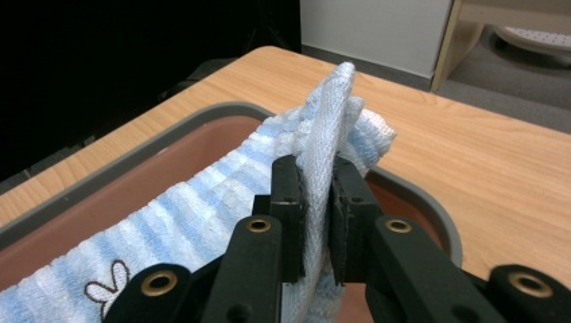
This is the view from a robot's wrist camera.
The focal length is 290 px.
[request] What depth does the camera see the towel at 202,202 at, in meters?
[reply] 0.164 meters.
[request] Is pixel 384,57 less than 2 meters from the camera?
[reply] Yes.
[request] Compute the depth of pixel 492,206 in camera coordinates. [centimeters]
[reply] 23.7 centimeters.
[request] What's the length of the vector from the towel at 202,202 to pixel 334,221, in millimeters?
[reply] 100 millimeters.
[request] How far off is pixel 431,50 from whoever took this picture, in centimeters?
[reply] 120.3 centimeters.
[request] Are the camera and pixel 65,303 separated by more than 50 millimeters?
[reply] Yes.
